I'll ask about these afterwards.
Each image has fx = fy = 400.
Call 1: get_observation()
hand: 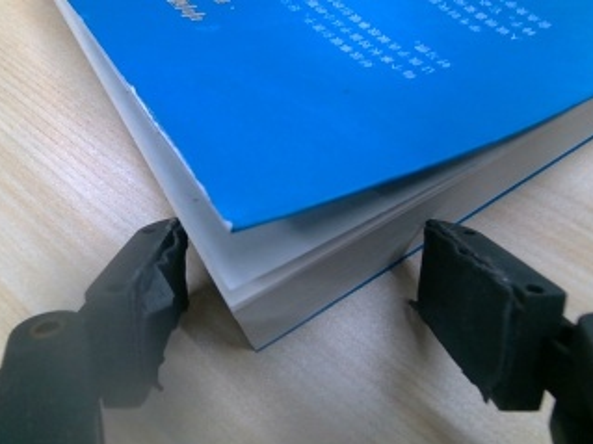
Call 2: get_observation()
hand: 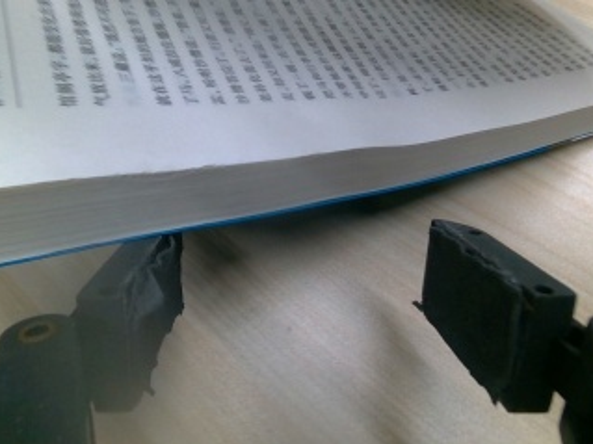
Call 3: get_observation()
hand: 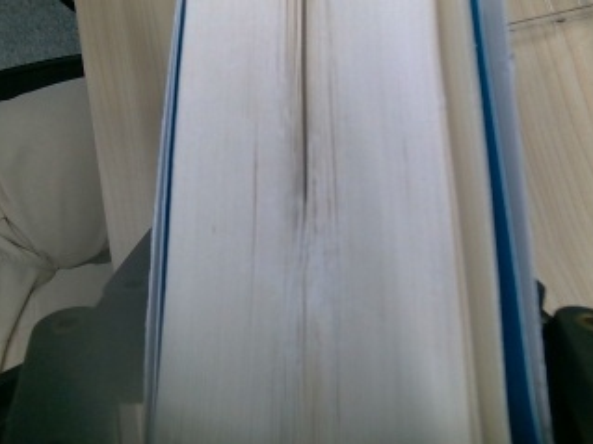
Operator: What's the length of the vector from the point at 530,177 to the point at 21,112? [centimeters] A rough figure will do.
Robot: 44 centimeters
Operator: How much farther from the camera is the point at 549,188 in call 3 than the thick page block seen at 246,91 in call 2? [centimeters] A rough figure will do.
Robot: 20 centimeters
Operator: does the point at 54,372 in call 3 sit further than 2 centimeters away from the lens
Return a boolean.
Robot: True
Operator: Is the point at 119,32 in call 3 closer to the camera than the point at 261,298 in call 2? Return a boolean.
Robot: False
